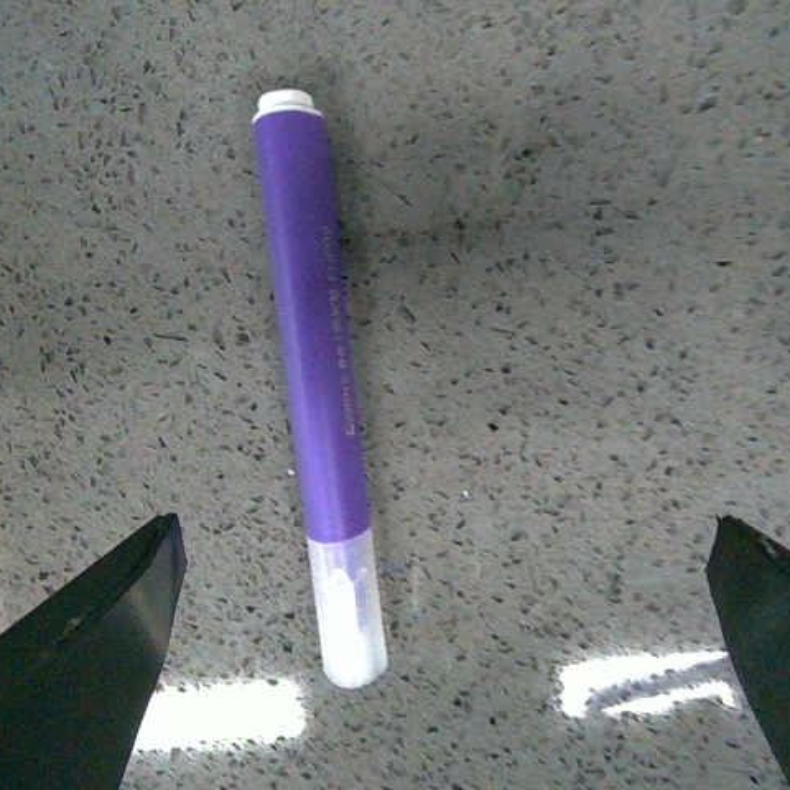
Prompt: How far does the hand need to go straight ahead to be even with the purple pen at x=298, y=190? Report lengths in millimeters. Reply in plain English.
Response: Approx. 65 millimeters.

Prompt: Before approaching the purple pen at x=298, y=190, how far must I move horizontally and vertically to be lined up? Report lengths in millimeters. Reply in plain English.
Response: 26 millimeters to the left and 39 millimeters up should do it.

